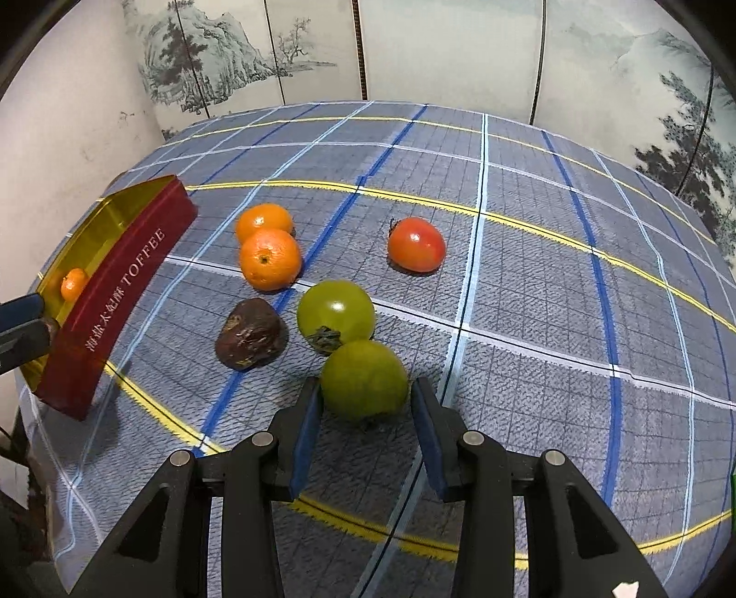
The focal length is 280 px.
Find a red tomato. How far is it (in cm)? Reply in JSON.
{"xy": [415, 241], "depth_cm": 15.3}
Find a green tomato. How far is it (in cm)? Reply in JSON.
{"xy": [336, 312], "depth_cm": 12.2}
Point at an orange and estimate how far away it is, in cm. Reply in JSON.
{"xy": [269, 254], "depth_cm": 15.1}
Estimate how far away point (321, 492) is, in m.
0.105
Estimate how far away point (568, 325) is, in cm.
14.1
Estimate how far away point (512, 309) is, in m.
0.151
